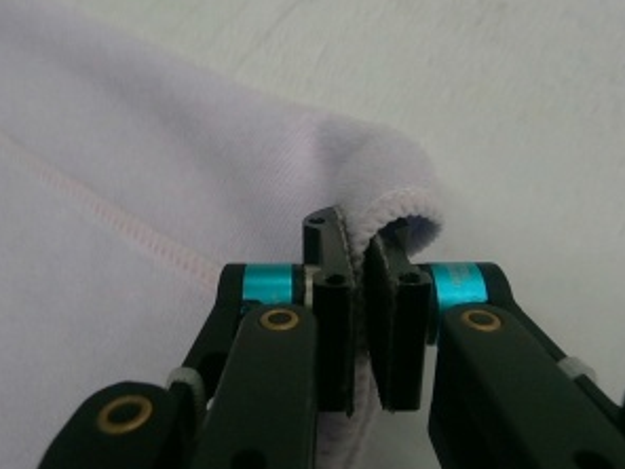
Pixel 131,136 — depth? That's 15.2 centimeters.
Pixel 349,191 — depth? That's 10.3 centimeters.
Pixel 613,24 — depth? That's 14.6 centimeters.
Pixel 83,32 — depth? That's 18.8 centimeters.
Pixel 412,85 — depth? That's 14.8 centimeters.
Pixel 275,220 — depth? That's 11.5 centimeters.
